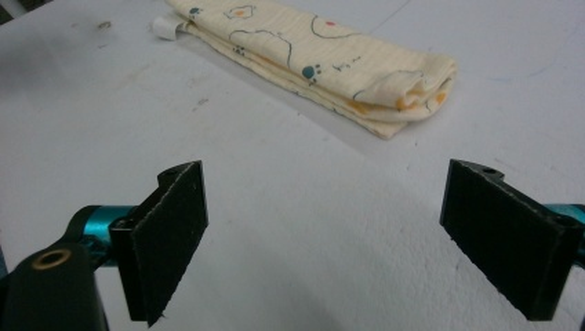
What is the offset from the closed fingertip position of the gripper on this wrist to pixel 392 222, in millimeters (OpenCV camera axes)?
(43, 23, 42)

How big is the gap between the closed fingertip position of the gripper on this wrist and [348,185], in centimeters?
6.4

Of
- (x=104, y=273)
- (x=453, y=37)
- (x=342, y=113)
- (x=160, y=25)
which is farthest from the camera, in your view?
(x=160, y=25)

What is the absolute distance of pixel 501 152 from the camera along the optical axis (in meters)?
0.168

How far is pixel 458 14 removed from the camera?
25.6 centimetres

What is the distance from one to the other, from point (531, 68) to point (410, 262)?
0.552 ft

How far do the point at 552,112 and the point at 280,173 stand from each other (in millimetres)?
167

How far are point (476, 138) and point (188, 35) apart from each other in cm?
28.8

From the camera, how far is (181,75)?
0.271 m

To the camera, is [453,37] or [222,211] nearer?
[222,211]

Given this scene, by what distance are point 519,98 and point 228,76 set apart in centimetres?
21.3

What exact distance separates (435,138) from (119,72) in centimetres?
29.0

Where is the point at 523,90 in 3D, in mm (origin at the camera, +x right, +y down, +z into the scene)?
(150, -48, 193)

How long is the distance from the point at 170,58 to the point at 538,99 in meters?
0.300

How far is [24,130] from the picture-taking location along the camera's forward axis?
263mm

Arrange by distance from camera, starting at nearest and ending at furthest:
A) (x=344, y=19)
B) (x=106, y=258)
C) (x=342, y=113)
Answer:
(x=106, y=258) < (x=342, y=113) < (x=344, y=19)

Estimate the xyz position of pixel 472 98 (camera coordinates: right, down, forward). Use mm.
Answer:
(119, -44, 196)

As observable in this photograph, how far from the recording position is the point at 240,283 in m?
0.148

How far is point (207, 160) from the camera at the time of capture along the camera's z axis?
20.2 cm

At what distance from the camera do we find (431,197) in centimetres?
15.9

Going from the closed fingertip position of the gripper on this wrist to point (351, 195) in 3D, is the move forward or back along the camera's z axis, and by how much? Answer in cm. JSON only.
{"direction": "forward", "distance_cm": 5.6}

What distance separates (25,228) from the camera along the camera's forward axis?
0.640 feet

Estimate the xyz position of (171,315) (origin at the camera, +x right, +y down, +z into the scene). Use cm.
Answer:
(-5.8, 7.3, 14.5)

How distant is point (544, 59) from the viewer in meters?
0.206

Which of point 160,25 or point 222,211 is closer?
point 222,211

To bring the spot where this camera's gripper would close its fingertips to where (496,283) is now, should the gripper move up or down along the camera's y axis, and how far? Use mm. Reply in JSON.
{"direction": "down", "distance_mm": 24}
